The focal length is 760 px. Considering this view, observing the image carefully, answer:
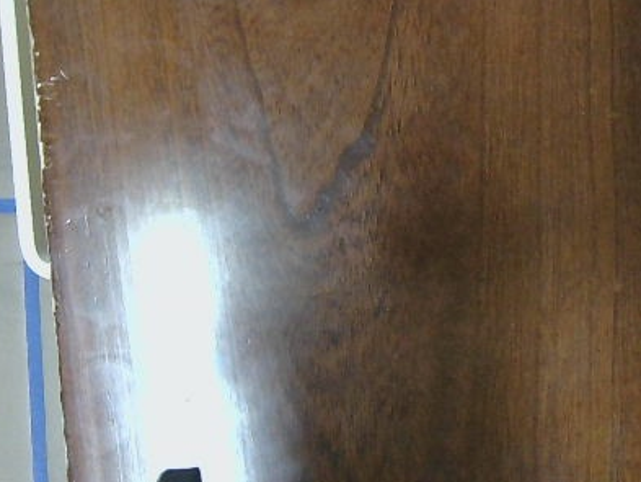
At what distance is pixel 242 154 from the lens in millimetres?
295

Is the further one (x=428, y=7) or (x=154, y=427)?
(x=154, y=427)

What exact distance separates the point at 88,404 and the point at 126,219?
7.5cm

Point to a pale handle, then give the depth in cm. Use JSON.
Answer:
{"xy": [15, 90], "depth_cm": 38.8}

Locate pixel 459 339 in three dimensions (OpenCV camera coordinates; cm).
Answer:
(5.5, 3.9, 29.9)

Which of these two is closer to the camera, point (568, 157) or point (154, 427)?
point (568, 157)

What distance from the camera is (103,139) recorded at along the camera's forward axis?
29.7 cm

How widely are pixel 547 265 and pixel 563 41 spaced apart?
8.7 cm

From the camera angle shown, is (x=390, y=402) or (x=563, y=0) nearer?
(x=563, y=0)

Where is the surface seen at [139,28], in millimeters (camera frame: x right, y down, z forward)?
(-69, -81, 292)

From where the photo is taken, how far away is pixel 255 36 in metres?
0.290

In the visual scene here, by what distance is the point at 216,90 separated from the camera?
0.293m

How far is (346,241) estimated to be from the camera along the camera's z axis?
29.7cm

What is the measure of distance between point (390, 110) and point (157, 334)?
127 millimetres

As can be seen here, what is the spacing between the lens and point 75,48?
0.964 feet

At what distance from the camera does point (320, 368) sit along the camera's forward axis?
0.303m

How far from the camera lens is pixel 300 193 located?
0.295m

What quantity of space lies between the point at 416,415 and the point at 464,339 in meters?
0.036
